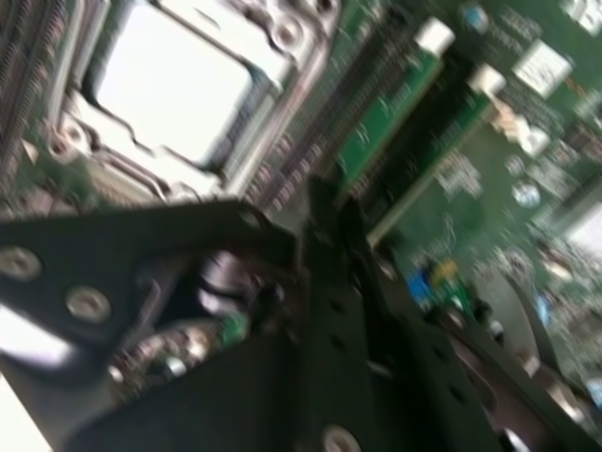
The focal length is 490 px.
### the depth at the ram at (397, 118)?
About 14.4 centimeters.

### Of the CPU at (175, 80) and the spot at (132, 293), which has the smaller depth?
The spot at (132, 293).

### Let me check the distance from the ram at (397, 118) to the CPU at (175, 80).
About 7.2 centimeters.

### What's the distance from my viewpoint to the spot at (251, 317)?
About 11.7 centimeters.

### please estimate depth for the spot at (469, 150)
About 16.7 centimeters.

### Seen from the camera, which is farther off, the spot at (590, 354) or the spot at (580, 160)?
The spot at (590, 354).

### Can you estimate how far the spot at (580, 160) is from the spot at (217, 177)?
About 12.4 centimeters.

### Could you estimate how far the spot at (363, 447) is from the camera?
About 6.7 centimeters.

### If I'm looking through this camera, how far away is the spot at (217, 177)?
About 17.4 centimeters.

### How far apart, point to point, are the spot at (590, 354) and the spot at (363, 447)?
About 17.7 centimeters.

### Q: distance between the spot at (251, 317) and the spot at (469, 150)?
About 9.8 centimeters.

